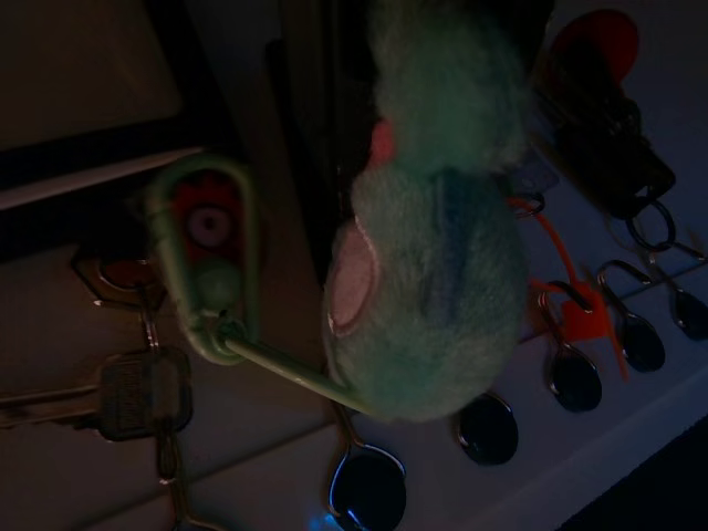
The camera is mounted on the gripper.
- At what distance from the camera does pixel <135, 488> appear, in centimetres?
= 9.5
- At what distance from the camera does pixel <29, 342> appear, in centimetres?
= 9.7
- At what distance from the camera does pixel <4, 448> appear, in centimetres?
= 9.1
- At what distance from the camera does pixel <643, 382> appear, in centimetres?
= 16.0
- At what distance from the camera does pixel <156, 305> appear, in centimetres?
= 10.3
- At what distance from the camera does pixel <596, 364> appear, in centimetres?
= 15.4
